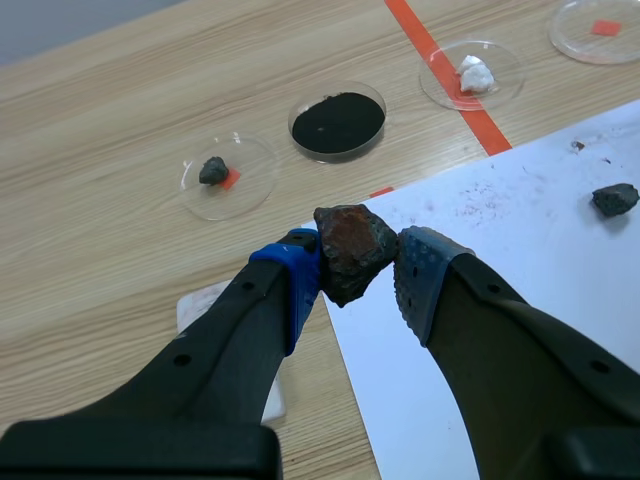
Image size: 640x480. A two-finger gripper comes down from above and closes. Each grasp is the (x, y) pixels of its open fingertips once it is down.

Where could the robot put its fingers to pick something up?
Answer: [[447, 81], [502, 75]]

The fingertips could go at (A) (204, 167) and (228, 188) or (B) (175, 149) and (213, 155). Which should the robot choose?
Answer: A

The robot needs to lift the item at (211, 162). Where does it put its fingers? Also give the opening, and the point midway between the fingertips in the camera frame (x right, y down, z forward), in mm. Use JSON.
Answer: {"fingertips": [[187, 199], [242, 154]], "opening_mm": 64, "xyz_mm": [-96, -63, 351]}

